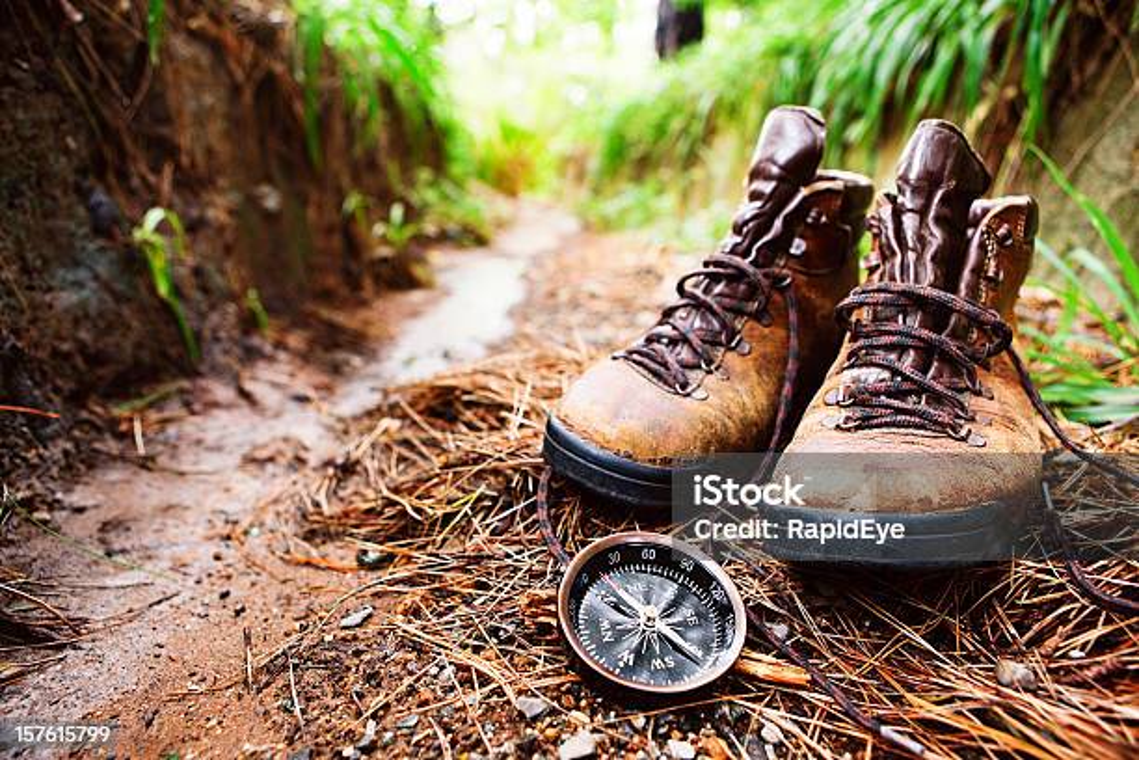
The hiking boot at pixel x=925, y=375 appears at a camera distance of 32.5 cm.
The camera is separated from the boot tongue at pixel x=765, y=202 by 38.0 cm.
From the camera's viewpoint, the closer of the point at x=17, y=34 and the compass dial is the compass dial.
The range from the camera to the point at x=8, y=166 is 39.6 cm.
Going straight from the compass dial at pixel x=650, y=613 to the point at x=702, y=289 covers 16.8 cm.
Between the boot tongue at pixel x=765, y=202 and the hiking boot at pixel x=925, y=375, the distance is 11.4 cm.
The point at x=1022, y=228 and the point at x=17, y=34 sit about 49.9 cm from each other.
